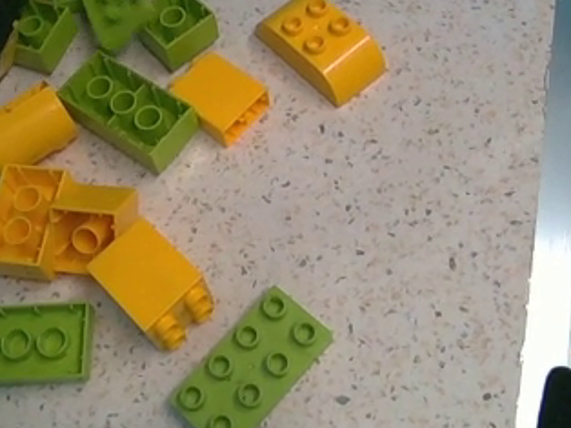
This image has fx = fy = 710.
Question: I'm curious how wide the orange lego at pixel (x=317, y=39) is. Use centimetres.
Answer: 3.5 cm

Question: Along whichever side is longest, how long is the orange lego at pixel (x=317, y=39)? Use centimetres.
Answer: 5.7 cm

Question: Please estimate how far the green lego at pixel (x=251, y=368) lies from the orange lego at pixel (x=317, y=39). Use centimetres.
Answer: 15.6 cm

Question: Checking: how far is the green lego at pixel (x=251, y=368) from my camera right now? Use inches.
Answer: 11.0 in

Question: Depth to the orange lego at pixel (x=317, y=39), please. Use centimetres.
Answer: 34.0 cm

